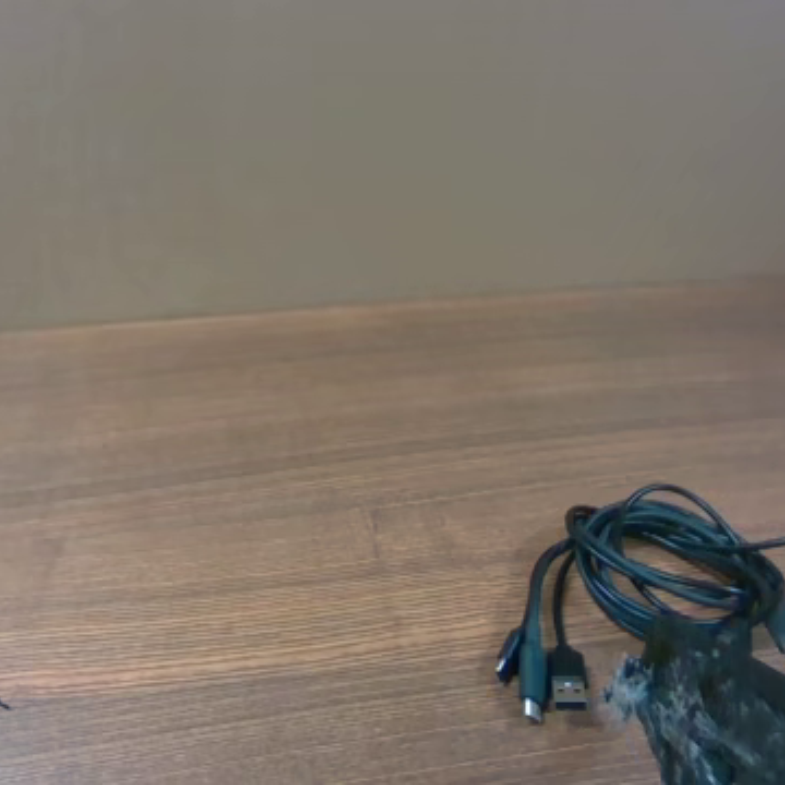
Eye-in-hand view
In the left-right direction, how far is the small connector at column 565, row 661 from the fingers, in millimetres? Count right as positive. 102
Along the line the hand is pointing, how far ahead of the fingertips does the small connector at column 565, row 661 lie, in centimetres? 13.7
